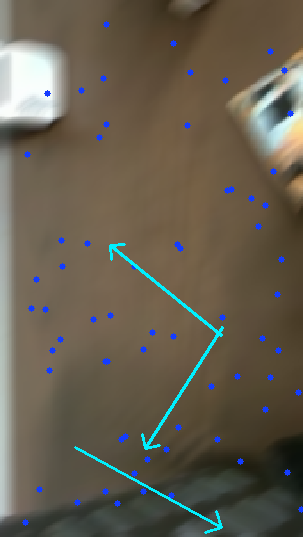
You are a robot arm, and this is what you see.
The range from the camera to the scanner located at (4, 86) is 471 millimeters.
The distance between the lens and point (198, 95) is 365 millimeters.
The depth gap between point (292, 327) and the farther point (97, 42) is 146 millimeters.
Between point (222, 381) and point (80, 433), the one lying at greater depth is point (80, 433).
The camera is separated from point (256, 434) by 335 millimeters.
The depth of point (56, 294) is 516 millimeters.
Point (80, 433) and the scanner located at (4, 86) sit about 369 millimeters from each other.
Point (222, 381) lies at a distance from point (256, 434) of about 41 millimeters.
